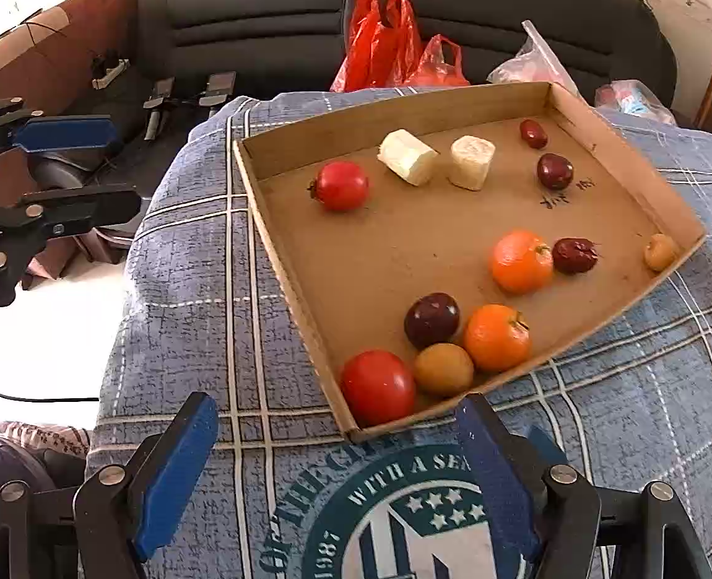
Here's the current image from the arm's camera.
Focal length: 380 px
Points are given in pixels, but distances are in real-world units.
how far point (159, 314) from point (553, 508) 208 mm
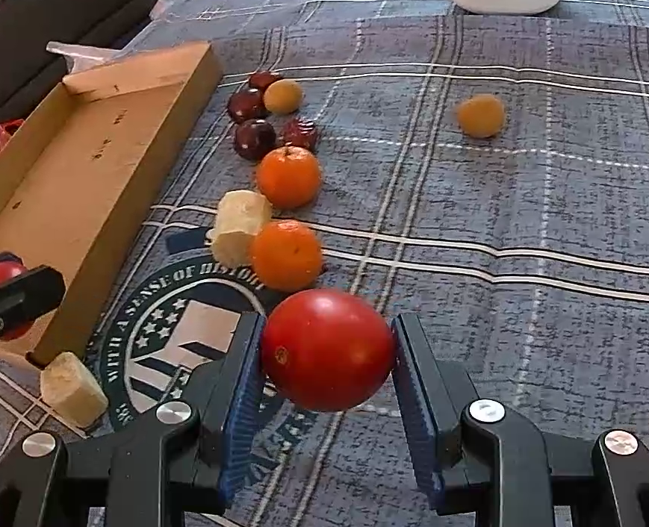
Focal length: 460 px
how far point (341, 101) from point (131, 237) 171 mm
